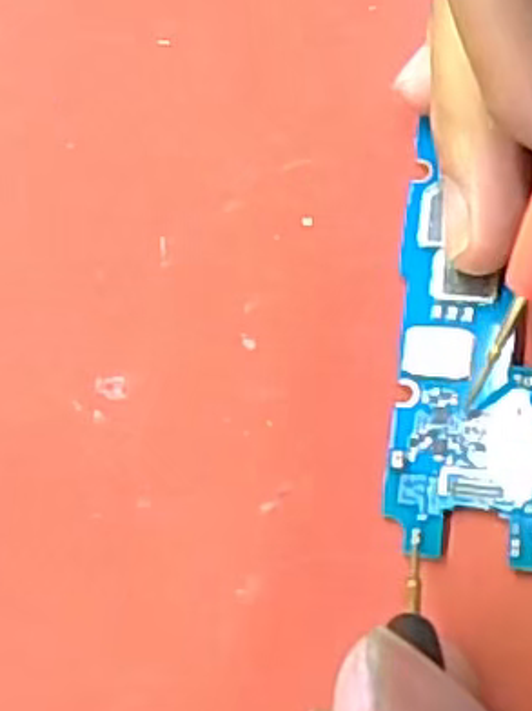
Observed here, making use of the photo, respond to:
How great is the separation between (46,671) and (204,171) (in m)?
0.084

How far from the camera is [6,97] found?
0.660ft

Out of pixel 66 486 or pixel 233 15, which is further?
pixel 233 15

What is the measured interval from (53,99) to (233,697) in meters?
0.111

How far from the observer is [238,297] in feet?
0.583

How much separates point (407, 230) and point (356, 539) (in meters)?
0.051

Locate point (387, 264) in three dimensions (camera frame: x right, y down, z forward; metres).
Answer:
(0.020, -0.015, 0.175)

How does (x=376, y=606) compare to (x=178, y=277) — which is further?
(x=178, y=277)

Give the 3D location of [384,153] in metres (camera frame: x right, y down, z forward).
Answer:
(0.021, -0.035, 0.183)

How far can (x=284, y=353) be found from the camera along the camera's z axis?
173 millimetres

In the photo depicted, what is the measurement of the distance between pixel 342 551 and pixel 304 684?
18mm

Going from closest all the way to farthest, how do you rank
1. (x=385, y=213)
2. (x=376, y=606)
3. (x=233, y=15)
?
(x=376, y=606) → (x=385, y=213) → (x=233, y=15)

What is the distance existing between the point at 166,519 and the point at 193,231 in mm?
49

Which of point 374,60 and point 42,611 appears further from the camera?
point 374,60

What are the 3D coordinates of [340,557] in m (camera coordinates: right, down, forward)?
(0.011, 0.029, 0.159)

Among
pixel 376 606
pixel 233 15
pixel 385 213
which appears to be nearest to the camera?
pixel 376 606

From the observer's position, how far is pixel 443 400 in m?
0.163

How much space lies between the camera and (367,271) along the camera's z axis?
175mm

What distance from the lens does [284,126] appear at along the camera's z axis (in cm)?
19.0

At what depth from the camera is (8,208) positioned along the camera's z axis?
19.2 cm

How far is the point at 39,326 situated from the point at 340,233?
2.08 inches

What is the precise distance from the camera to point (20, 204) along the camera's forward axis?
19.1 centimetres

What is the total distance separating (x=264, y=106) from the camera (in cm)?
19.2
